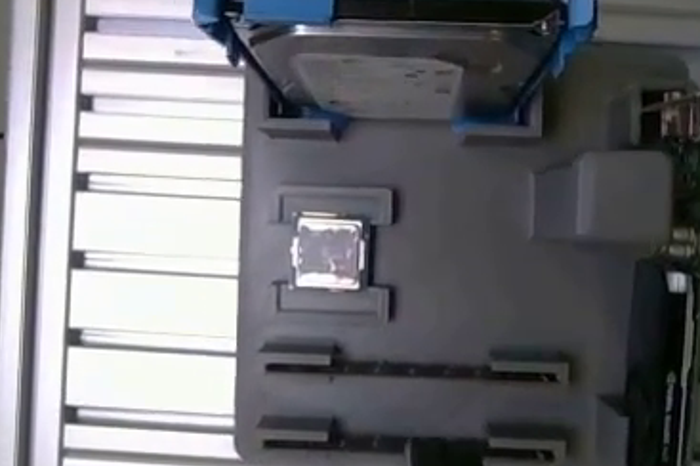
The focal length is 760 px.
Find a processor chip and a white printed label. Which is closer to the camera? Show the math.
Processor chip: pixel (332, 243), depth ≈ 35.7 cm
White printed label: pixel (353, 84), depth ≈ 28.9 cm
Compare the depths: 28.9 < 35.7
Closer to the camera: white printed label
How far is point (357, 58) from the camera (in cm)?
25.0
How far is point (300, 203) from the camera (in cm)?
36.0
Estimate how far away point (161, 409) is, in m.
0.378
